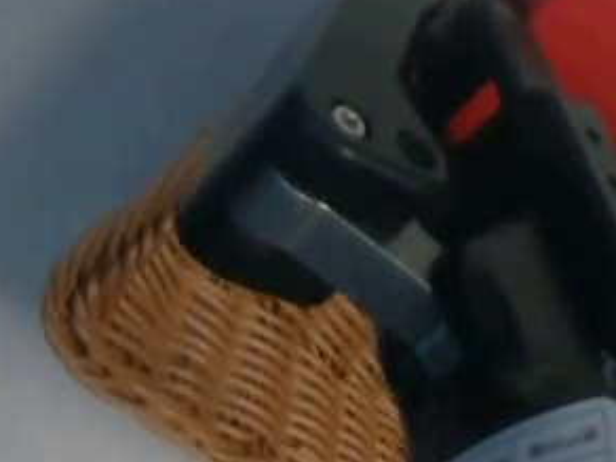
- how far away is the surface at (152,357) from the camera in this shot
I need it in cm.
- The surface at (152,357) appears at a camera distance of 37.9 centimetres.
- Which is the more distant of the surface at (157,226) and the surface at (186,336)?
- Of the surface at (157,226) and the surface at (186,336), the more remote from the camera is the surface at (186,336).
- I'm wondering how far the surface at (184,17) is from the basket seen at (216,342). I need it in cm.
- Between the basket seen at (216,342) and the surface at (184,17), the distance is 10.0 centimetres.
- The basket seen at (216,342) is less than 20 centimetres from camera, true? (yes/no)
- no
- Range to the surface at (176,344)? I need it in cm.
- The camera's distance to the surface at (176,344) comes out to 38.7 centimetres.
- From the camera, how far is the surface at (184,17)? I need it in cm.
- From the viewpoint of this photo, the surface at (184,17) is 36.9 centimetres away.
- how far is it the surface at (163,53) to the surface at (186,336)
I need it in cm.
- Taking depth into account, the surface at (163,53) and the surface at (186,336) are 8.5 centimetres apart.
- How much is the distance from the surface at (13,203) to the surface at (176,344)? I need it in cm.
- The estimated distance from the surface at (176,344) to the surface at (13,203) is 6.5 centimetres.
